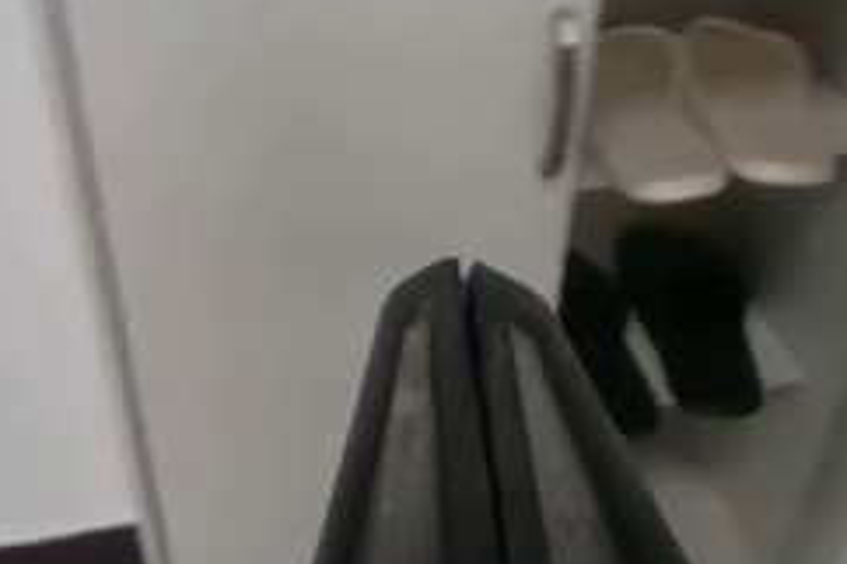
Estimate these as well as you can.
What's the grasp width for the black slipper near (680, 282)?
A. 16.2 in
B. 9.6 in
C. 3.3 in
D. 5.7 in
C. 3.3 in
